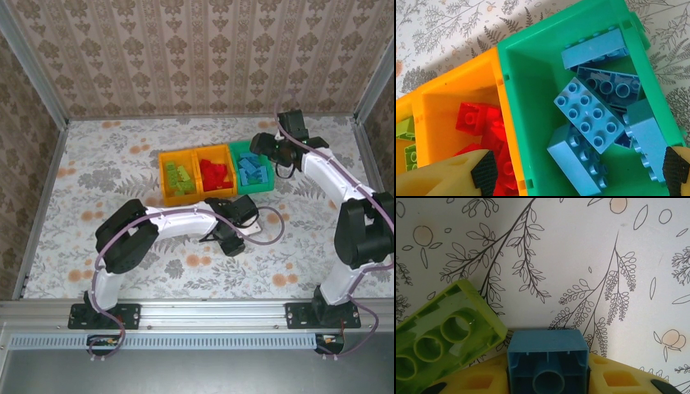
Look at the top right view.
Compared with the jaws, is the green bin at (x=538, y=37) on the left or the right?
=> The answer is left.
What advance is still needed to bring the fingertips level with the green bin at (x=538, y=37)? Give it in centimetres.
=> The green bin at (x=538, y=37): 13.1 centimetres.
